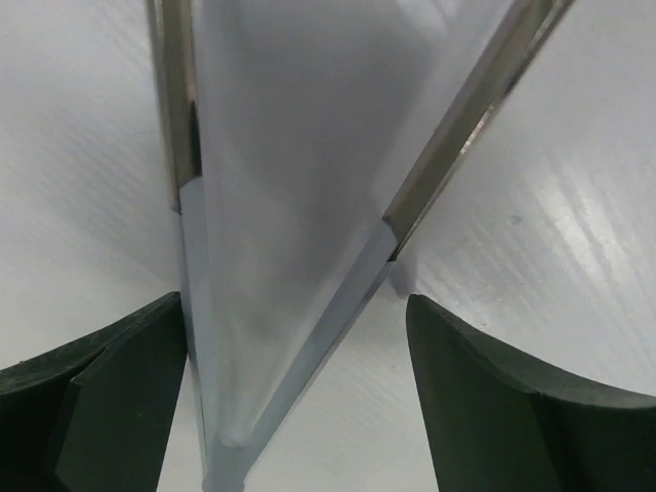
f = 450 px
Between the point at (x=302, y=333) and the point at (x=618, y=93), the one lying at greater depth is the point at (x=302, y=333).
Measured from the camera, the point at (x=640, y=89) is 120 mm away.
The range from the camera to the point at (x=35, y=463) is 65 mm.
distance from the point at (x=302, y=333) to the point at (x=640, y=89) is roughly 128 mm
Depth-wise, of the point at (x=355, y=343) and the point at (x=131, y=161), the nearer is the point at (x=131, y=161).
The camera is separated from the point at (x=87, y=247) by 147 mm.
